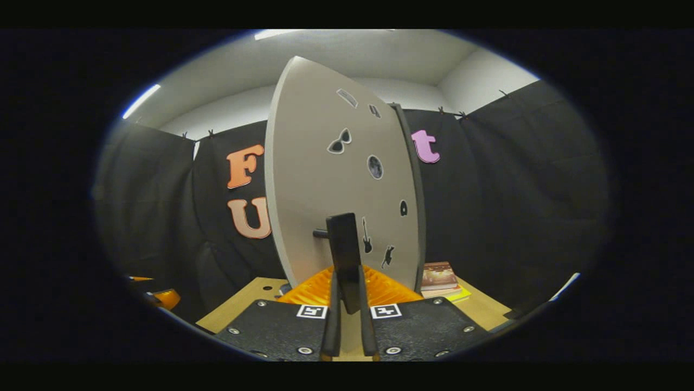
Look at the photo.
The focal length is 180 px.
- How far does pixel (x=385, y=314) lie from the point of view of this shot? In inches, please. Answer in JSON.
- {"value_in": 2.5}
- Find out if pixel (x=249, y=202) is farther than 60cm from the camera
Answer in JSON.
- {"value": true}
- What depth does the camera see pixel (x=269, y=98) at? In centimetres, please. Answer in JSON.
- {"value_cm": 138.0}
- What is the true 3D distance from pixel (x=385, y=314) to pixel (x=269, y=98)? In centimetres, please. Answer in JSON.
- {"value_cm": 200.6}
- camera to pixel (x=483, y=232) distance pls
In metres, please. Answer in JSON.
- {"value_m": 0.810}
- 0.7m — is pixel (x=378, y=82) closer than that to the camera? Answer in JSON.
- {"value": false}
